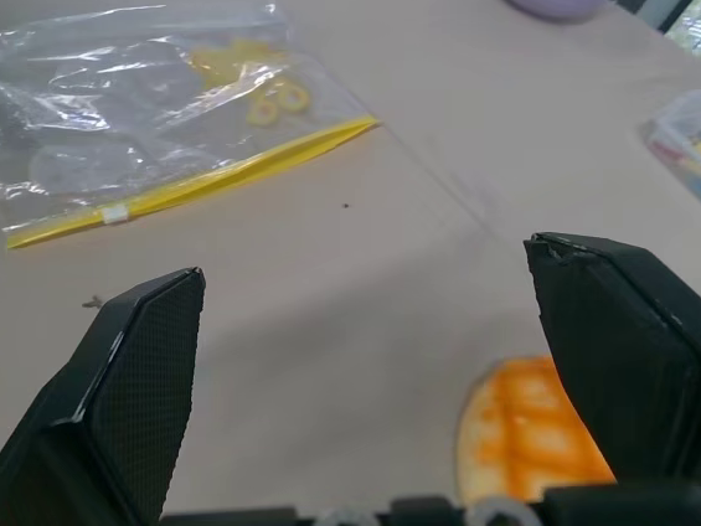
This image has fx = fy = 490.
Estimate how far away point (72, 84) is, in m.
0.276
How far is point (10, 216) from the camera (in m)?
0.221
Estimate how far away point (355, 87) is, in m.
0.325
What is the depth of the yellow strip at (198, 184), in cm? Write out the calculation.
Physical size ≈ 20.3 cm
Edge pixels: (8, 247), (369, 128)
Size in pixels = √((369 − 8)² + (247 − 128)²) = 380 px
Distance from the camera = focal length × physical size ÷ size in pixels = 490 × 20.3 ÷ 380 = 26.2 cm
